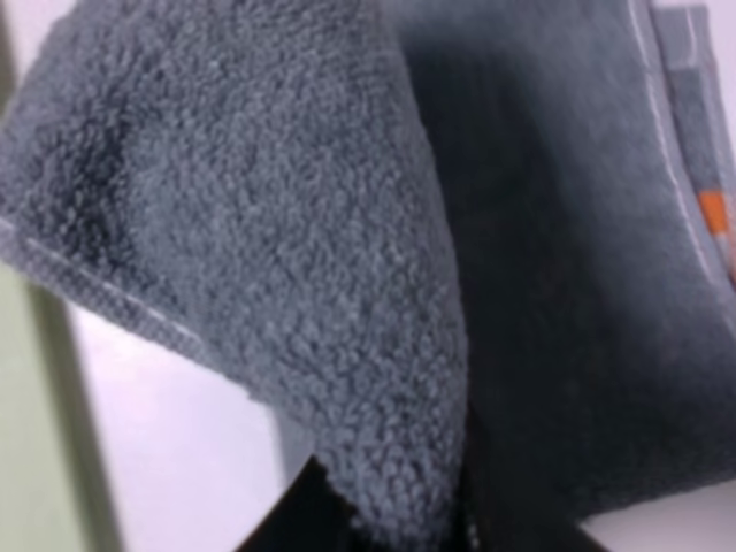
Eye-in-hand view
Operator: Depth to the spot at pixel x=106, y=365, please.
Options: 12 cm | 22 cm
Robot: 22 cm
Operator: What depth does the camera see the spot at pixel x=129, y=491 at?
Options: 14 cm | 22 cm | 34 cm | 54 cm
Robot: 22 cm
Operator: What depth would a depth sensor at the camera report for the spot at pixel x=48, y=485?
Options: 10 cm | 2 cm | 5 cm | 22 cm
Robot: 22 cm
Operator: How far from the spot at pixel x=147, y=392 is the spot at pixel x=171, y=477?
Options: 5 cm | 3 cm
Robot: 3 cm
